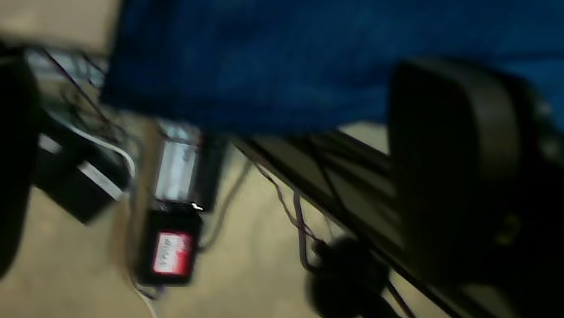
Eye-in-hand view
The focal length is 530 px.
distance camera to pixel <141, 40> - 12.8 centimetres.
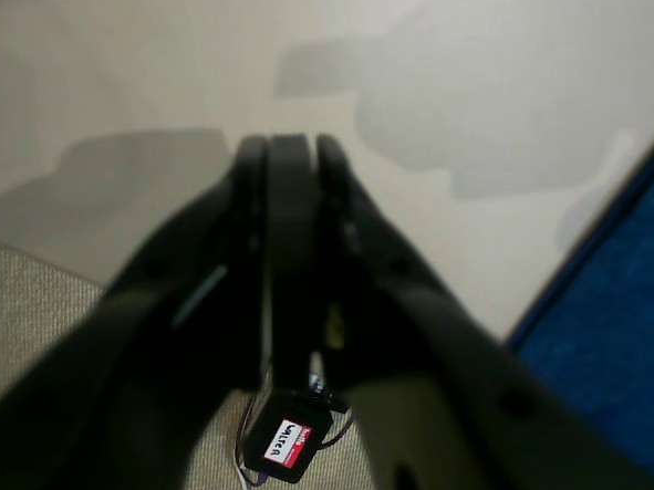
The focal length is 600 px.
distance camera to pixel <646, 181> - 16.6 centimetres.
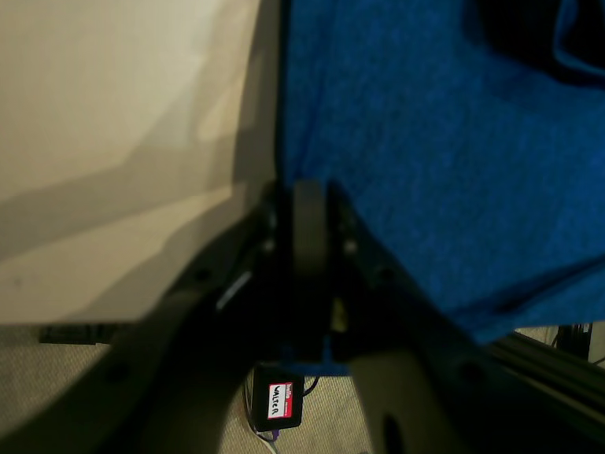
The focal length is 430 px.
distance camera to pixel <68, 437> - 5.2 centimetres.
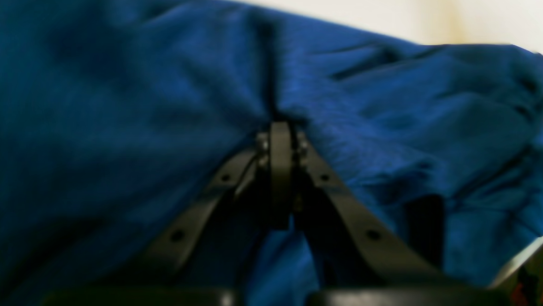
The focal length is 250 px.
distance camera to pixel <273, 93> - 11.8 centimetres.
